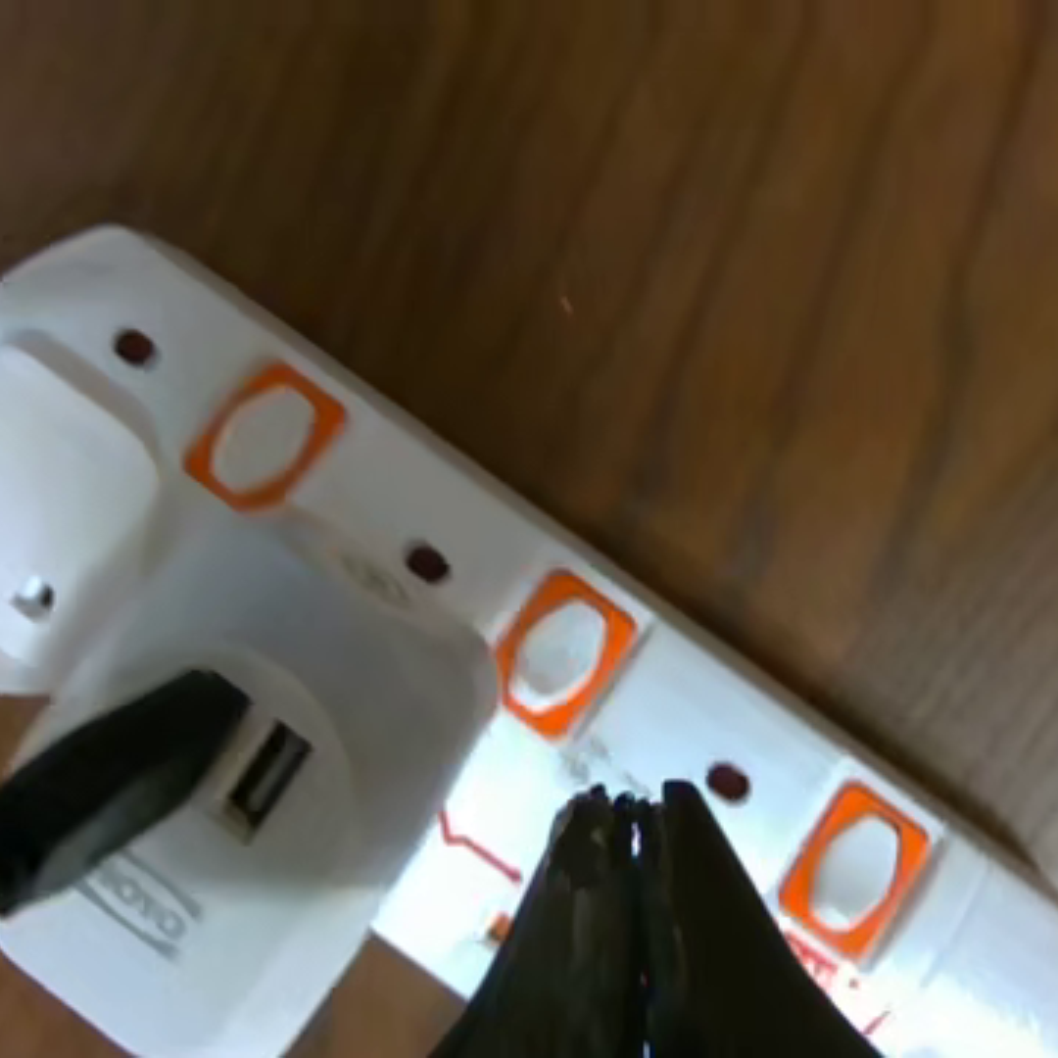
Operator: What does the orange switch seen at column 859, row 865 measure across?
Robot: 1.6 cm
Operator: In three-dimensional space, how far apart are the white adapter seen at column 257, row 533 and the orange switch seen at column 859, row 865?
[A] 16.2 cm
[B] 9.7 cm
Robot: B
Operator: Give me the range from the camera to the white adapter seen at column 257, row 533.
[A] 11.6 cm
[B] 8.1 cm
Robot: A
